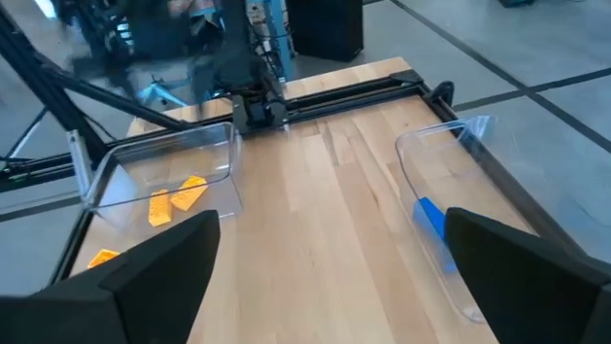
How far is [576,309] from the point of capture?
0.203 feet

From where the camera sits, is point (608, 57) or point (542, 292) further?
point (608, 57)

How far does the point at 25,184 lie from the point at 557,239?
1003mm

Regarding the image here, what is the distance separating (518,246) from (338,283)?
0.378 metres

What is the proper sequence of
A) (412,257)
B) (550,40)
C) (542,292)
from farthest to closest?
(550,40) > (412,257) > (542,292)

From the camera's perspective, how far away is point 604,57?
2.153 meters

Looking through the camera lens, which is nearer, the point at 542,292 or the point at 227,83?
the point at 542,292

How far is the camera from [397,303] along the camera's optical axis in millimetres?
398

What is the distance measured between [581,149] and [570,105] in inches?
16.02

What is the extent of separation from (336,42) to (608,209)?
6.585 feet

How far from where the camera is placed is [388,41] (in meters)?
2.798

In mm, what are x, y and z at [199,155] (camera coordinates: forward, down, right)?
(670, -35, -227)

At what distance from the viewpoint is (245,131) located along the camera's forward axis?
0.685 metres

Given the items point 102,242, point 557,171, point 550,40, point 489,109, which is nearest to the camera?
point 102,242

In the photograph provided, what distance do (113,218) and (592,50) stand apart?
3118 mm

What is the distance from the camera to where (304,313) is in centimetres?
40.8

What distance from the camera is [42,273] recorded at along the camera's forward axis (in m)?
0.519

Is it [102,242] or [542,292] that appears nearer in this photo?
[542,292]

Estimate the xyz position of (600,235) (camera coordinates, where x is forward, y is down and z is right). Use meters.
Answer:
(0.417, 0.086, 0.397)

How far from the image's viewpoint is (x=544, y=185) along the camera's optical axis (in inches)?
18.96

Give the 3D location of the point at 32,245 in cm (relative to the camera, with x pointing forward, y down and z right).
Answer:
(56.7, 13.4, -49.9)

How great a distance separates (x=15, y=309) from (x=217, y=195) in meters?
0.477

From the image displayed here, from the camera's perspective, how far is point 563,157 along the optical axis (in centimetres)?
159.0
